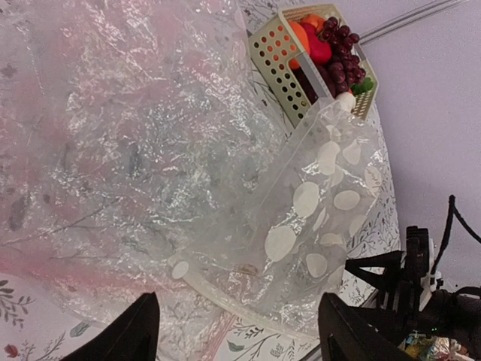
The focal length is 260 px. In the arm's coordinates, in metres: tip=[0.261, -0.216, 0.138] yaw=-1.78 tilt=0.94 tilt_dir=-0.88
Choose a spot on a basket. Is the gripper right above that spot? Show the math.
Basket: at (274, 44)
Going straight down, the gripper lands at: (134, 268)
Offset right in the image: about 0.131 m
Offset up in the image: about 0.267 m
Image right, in the arm's axes = (cos(yaw), sin(yaw)) = (cos(-1.78), sin(-1.78)) = (-0.208, -0.978)
Image up, in the arm's axes = (-sin(yaw), cos(yaw)) = (0.978, -0.208)
Move = offset right * image right + offset up * image up = 0.131 * (-0.208, -0.978) + 0.267 * (0.978, -0.208) = (0.234, -0.184) m
Target = tip + move = (0.261, -0.216) + (0.234, -0.184) = (0.495, -0.400) m
Length of the move = sqrt(0.234^2 + (-0.184)^2) = 0.298 m
Lined up (within 0.02 m)? 0.298 >= 0.02, so no
